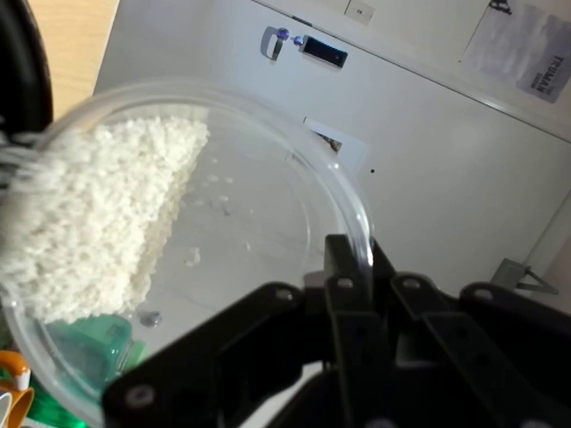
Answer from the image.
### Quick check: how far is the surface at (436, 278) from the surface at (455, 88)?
0.93 metres

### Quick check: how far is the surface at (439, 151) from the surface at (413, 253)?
0.52 metres

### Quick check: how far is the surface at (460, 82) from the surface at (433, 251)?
0.81 metres

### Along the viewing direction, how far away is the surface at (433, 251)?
2.20 metres

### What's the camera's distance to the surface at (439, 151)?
2.03 metres

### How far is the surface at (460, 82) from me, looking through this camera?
1.92 metres

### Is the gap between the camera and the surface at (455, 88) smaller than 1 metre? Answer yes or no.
no

